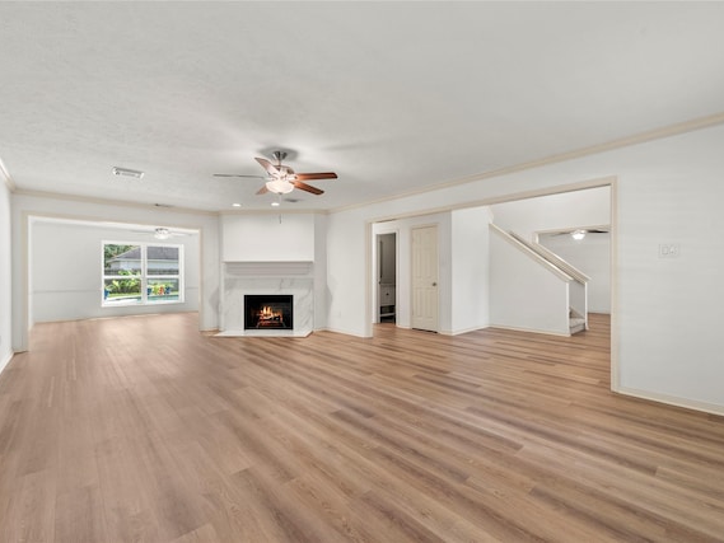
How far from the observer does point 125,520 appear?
63.9 inches

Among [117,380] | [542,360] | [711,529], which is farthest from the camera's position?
[542,360]

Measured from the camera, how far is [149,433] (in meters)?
2.52

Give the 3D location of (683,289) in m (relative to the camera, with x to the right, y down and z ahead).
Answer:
(2.94, 0.16, 2.99)

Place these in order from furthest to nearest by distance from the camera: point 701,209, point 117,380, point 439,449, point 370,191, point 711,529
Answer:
point 370,191 → point 117,380 → point 701,209 → point 439,449 → point 711,529

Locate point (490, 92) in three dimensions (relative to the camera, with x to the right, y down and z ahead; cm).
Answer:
(94, -131, 238)

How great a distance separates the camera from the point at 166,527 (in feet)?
5.20

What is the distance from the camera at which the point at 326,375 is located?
3.88m

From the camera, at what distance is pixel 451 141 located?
129 inches

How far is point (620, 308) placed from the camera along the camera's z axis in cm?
332

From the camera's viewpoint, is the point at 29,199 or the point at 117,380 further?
the point at 29,199

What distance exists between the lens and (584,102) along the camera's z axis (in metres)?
2.54

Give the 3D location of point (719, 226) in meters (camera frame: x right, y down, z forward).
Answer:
(3.09, -0.39, 2.82)

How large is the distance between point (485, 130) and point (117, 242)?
32.7 ft

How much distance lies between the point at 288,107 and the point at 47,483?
291 centimetres

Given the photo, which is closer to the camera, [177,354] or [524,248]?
[177,354]

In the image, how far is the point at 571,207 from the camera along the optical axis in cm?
807

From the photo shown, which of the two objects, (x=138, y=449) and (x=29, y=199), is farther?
(x=29, y=199)

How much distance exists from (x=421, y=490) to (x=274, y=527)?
81 cm

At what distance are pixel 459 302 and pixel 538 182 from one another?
3.11m

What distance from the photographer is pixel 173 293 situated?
1012cm

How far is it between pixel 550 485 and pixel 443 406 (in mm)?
1145

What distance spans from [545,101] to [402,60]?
1.27 m
